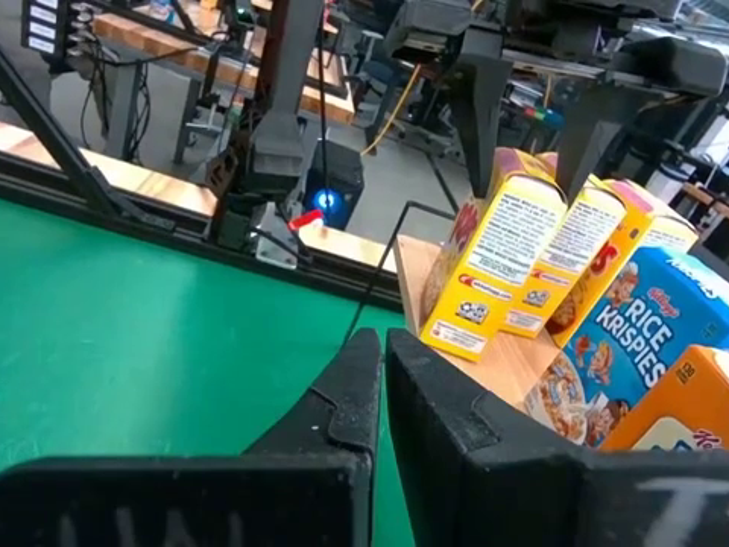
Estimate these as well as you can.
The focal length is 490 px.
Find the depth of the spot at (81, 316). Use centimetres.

It's 42.7 cm away.

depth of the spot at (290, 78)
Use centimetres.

Approximately 49.2 cm.

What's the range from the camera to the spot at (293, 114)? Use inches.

20.2 in from the camera.

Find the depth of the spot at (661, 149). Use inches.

Somewhere near 172.0 in.

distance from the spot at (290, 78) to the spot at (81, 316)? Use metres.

About 0.302 m apart.

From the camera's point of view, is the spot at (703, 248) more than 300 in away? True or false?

false

